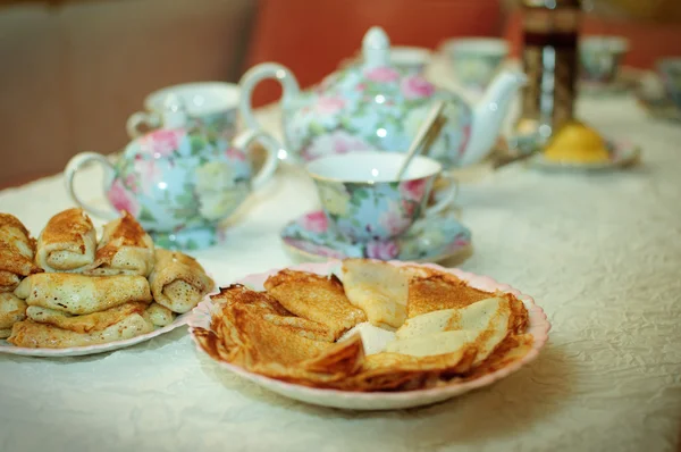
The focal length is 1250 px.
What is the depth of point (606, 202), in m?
1.187
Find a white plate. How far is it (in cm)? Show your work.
Position in the image: (383, 396)
Edges: (202, 352), (543, 345)
Size in pixels = sqrt((543 - 202)**2 + (352 - 345)**2) = 341 px
True size ~ 20.6 cm
Depth = focal length * true size / size in pixels = 1250 * 20.6 / 341 = 75.5 cm
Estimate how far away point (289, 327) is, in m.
0.837
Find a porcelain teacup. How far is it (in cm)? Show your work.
Position in the image: (376, 193)
Edges: (317, 191), (455, 194)
Size in pixels = sqrt((455 - 317)**2 + (194 - 191)**2) = 138 px
True size ~ 11.2 cm
Depth = focal length * true size / size in pixels = 1250 * 11.2 / 138 = 101.4 cm
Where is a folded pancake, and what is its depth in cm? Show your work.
Position in the image: (276, 346)
Edges: (198, 328), (356, 369)
Size in pixels = sqrt((356 - 198)**2 + (369 - 328)**2) = 163 px
True size ~ 10.4 cm
Depth = focal length * true size / size in pixels = 1250 * 10.4 / 163 = 79.8 cm
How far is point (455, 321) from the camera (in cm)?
83.0
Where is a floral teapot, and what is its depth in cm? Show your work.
Position in the image: (380, 109)
Edges: (240, 100), (503, 116)
Size in pixels = sqrt((503 - 240)**2 + (116 - 100)**2) = 263 px
True size ~ 25.1 cm
Depth = focal length * true size / size in pixels = 1250 * 25.1 / 263 = 119.3 cm
